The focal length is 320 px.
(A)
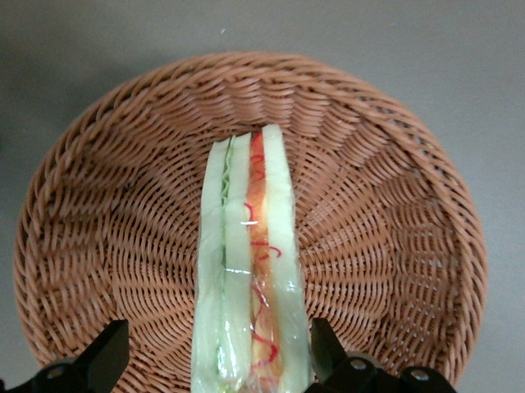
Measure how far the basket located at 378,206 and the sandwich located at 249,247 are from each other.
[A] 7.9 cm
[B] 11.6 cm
[B] 11.6 cm
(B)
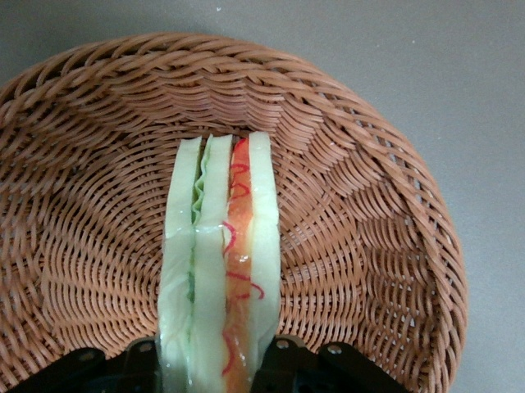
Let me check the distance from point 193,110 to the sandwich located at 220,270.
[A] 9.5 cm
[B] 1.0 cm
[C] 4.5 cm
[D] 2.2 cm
[A] 9.5 cm
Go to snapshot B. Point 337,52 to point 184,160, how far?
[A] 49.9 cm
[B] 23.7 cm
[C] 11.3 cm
[C] 11.3 cm
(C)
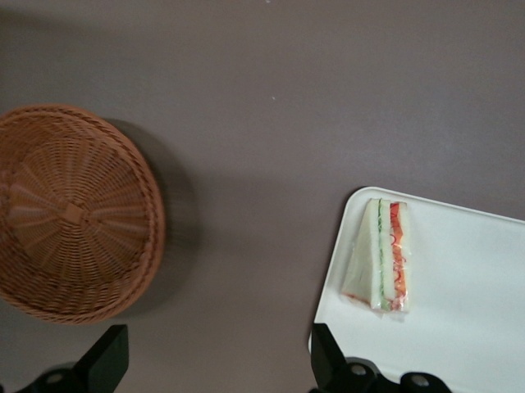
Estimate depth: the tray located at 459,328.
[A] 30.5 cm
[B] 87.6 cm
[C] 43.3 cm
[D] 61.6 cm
[C] 43.3 cm
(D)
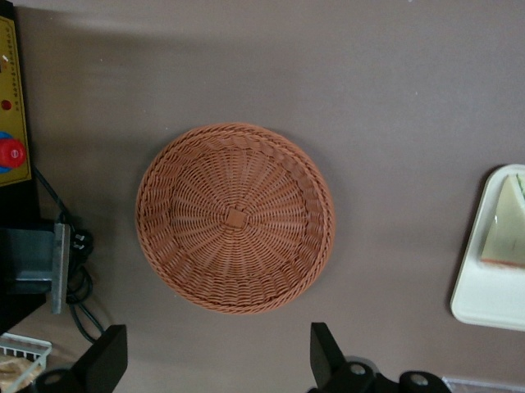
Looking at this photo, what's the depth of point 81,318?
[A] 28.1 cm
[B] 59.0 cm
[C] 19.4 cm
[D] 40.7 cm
[B] 59.0 cm
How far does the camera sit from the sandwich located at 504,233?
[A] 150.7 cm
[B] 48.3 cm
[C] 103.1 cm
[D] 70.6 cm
[B] 48.3 cm
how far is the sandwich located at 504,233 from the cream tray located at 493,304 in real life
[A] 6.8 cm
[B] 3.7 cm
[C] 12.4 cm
[C] 12.4 cm
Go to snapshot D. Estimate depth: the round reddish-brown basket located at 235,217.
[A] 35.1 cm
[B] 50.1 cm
[B] 50.1 cm
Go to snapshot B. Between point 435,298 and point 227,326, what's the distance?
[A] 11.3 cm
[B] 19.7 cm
[A] 11.3 cm
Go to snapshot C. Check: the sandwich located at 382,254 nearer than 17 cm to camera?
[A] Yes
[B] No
[B] No
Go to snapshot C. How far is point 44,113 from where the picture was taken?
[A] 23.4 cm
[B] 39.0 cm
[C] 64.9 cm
[B] 39.0 cm
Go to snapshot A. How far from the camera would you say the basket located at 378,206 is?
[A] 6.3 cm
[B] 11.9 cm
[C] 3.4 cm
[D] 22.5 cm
[D] 22.5 cm
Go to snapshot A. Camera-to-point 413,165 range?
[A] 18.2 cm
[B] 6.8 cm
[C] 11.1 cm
[A] 18.2 cm
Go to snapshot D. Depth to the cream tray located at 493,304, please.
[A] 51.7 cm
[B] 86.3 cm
[A] 51.7 cm
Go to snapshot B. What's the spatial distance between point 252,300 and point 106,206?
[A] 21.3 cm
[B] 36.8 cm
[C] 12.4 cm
[C] 12.4 cm
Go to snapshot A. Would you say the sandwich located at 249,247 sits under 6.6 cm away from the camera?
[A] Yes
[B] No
[B] No
